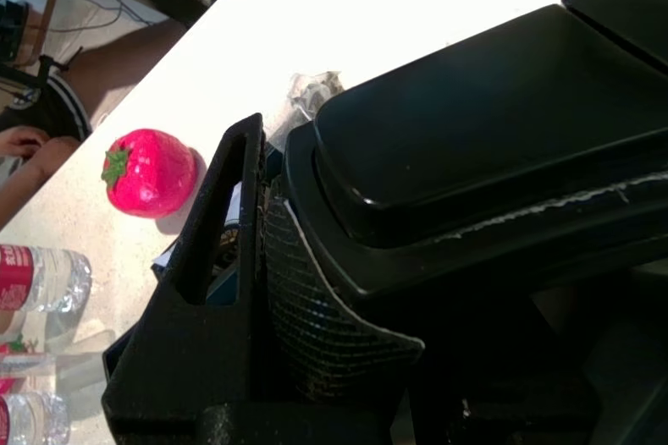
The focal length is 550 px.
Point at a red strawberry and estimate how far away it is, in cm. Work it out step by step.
Location: (149, 173)
Endpoints: (139, 218), (161, 131)
Apparent size = sqrt((161 - 139)**2 + (218 - 131)**2) = 90 px
Real size ~ 7.5 cm
Depth = focal length * real size / apparent size = 550 * 7.5 / 90 = 45.8 cm
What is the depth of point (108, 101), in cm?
133.9
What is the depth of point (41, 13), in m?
1.01
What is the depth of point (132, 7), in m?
1.48
